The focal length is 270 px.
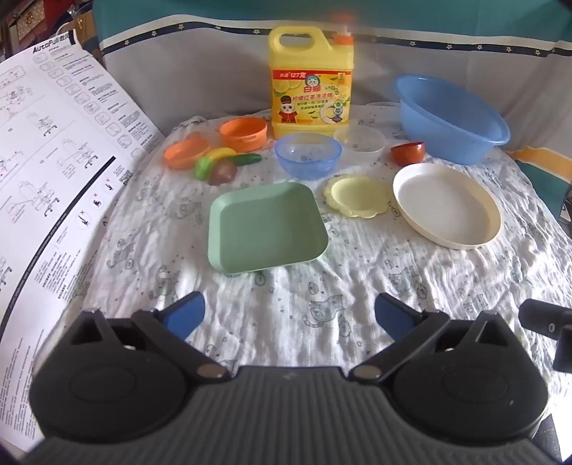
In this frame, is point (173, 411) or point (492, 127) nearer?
point (173, 411)

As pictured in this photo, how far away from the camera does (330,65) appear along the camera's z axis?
1.262 ft

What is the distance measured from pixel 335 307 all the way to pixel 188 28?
644 mm

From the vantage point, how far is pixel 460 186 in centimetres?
39.3

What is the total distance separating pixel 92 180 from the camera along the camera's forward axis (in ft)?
1.31

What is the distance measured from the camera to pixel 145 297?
27.7 centimetres

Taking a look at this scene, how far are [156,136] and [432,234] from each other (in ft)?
2.23

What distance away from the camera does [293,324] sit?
252mm

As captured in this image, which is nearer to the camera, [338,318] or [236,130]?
[338,318]

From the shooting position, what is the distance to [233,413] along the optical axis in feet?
0.15

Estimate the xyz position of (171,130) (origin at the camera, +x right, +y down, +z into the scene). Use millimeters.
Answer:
(-321, -273, 647)

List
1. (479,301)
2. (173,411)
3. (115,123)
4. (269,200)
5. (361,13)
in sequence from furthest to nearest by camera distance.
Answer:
(115,123), (361,13), (269,200), (479,301), (173,411)

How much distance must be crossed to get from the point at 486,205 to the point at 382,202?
193mm

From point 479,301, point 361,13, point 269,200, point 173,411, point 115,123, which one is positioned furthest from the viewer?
point 115,123

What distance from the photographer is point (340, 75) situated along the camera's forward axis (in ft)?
1.31

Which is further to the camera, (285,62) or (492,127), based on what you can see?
(492,127)

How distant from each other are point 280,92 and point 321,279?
0.34m

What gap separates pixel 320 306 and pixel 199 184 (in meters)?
0.28

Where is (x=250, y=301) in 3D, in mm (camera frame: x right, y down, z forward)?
(-40, 76, 272)

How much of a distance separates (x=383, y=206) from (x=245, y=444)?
0.36 m

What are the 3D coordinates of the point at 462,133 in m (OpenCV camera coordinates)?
(0.297, -0.163, 0.359)

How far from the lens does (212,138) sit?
51.3 cm

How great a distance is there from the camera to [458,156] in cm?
42.5
